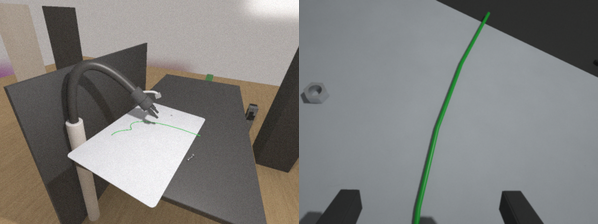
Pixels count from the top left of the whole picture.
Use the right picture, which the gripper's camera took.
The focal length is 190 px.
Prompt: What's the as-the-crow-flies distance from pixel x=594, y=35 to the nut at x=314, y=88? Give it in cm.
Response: 39.0 cm

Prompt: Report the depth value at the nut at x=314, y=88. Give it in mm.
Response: 155 mm

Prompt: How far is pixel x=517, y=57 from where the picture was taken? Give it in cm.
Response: 24.3 cm

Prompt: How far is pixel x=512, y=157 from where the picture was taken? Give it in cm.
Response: 17.9 cm

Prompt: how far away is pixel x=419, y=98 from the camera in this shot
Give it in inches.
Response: 7.2 in

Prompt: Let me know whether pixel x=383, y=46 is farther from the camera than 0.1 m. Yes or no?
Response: Yes

